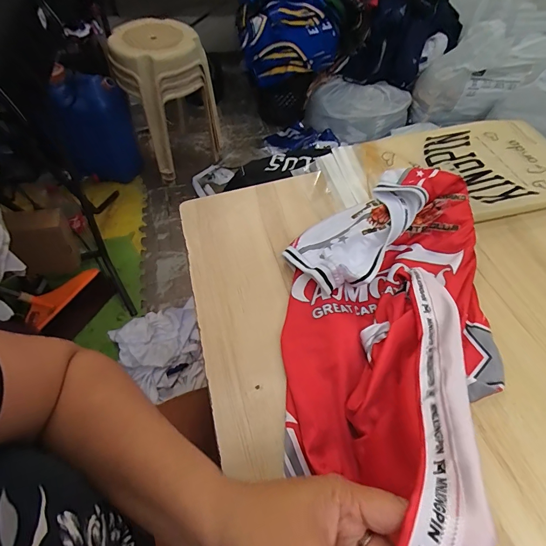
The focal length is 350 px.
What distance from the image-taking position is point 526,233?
53.2 centimetres

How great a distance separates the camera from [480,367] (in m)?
0.42

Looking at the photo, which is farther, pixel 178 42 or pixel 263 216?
pixel 178 42

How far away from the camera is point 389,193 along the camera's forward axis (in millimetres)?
520

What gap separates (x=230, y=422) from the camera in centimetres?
40.5

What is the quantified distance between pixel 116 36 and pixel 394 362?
53.69 inches

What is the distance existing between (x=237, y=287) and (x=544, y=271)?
444 mm

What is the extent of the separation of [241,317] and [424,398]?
0.862 ft

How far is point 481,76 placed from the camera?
5.162 feet

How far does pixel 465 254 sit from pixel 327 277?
20.1cm

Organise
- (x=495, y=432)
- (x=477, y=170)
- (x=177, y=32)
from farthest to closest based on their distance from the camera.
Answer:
1. (x=177, y=32)
2. (x=477, y=170)
3. (x=495, y=432)

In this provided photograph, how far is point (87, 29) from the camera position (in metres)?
1.51

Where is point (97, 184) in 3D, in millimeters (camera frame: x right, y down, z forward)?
(-740, -373, 1488)

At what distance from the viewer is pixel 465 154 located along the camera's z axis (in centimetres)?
61.2

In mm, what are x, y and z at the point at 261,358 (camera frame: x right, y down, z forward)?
(-14, 108, 445)

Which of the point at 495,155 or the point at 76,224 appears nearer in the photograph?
the point at 495,155

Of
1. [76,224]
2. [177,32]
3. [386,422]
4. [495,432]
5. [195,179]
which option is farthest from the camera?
[195,179]

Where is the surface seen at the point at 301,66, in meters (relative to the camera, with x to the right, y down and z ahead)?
(0.119, -0.867, 1.475)

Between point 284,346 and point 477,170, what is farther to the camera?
point 477,170

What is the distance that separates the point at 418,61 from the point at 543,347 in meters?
1.67

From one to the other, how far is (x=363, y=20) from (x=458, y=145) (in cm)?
123.4

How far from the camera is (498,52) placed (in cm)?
153.8

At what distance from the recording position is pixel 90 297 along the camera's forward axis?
3.841ft
